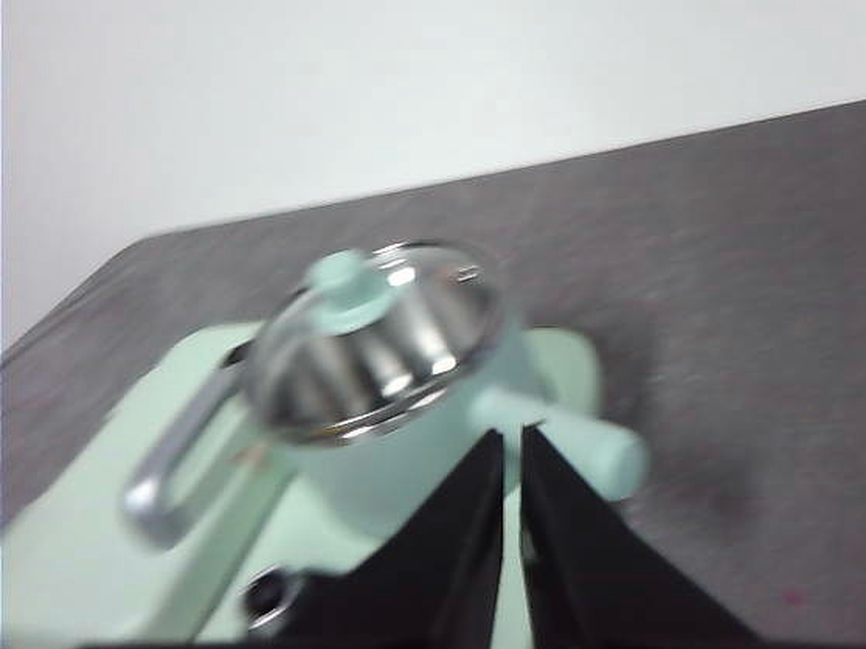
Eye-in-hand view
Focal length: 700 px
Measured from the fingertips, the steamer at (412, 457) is 22.7 centimetres away.
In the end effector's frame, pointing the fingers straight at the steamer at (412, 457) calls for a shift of 4.8 centimetres to the left and 12.9 centimetres down.
